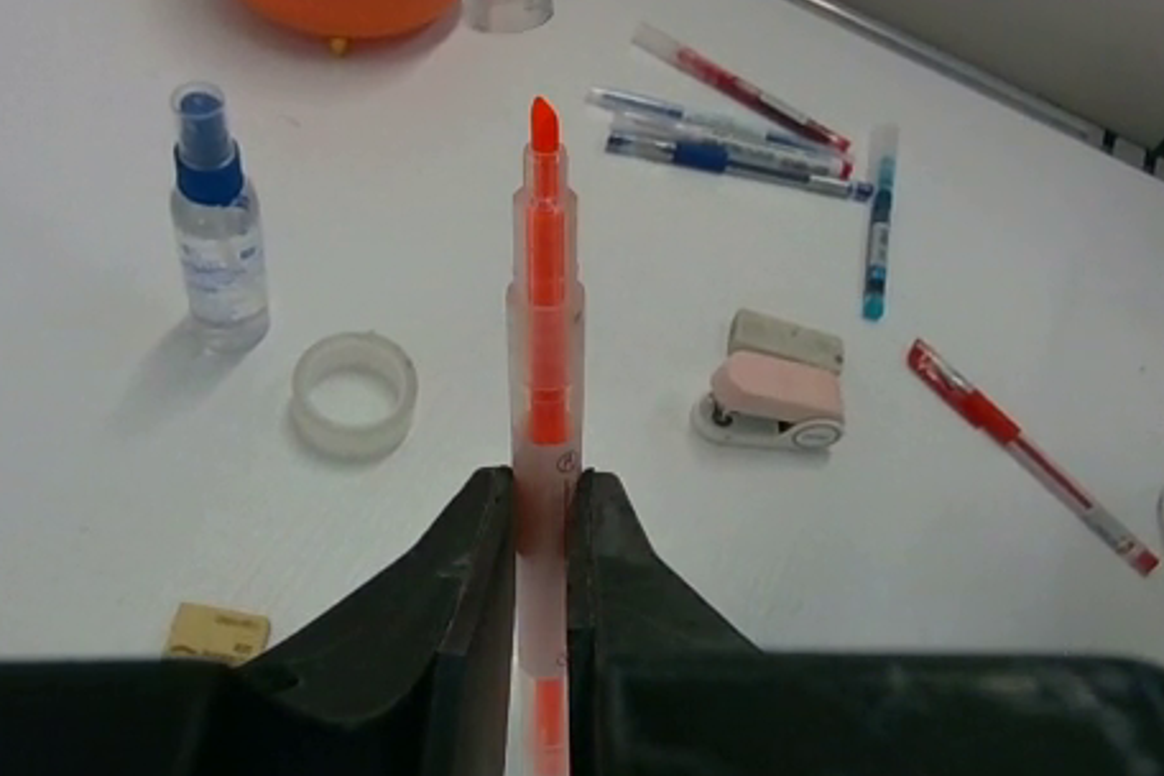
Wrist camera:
Tell me how wide the blue-capped bottle at [213, 197] is. Answer in cm. Leave out the unit.
2.9

distance from camera to the red pen at [935, 371] in cm? Leave out the unit.
48.6

How far is it from the red pen at [935, 371] over to the blue-capped bottle at [213, 197] in cm? Leave out the unit.
33.7

Which lies at a shorter distance from the camera: the blue pen at [884, 146] or the blue-capped bottle at [213, 197]?
blue-capped bottle

